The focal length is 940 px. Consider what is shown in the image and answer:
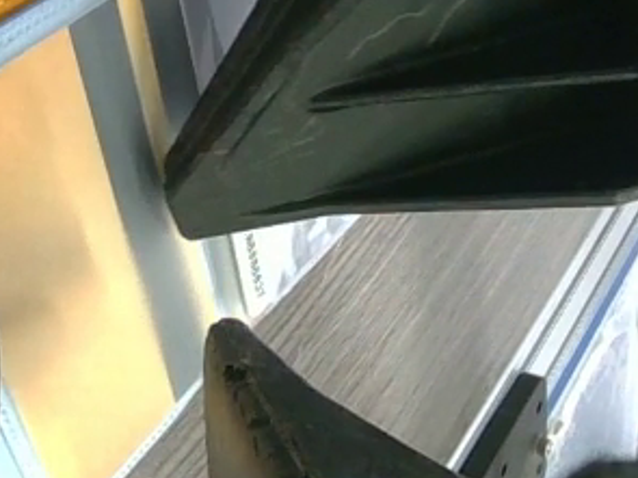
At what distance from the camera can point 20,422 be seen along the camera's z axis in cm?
15.5

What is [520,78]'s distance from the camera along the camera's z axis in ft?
0.490

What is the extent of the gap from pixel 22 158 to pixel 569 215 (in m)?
0.353

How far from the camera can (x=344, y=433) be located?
0.096 meters

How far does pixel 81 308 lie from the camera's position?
0.163m

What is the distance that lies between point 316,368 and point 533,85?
14.0cm

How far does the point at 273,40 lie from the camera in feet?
0.496

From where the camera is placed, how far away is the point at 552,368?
0.482 meters

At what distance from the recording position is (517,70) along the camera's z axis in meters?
0.150

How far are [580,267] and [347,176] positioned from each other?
13.84 inches

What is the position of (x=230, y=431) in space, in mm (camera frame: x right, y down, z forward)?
(-11, 23, 111)

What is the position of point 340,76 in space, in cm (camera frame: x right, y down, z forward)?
(0.3, -2.6, 15.3)

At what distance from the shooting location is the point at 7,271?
14.6 cm

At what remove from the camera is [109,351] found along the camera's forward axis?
0.172 metres

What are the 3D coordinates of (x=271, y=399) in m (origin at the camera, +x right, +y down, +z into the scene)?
(-0.006, 0.018, 0.105)

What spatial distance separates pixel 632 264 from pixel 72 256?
468 millimetres

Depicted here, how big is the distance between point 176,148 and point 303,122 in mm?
25
